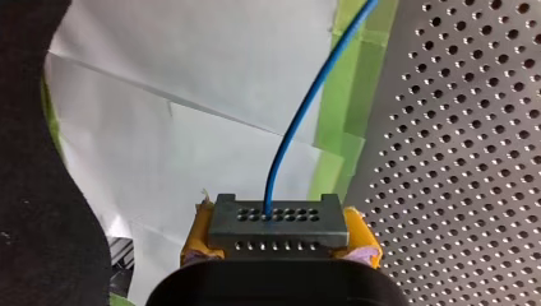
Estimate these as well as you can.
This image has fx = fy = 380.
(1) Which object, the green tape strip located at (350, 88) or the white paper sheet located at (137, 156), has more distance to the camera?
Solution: white paper sheet
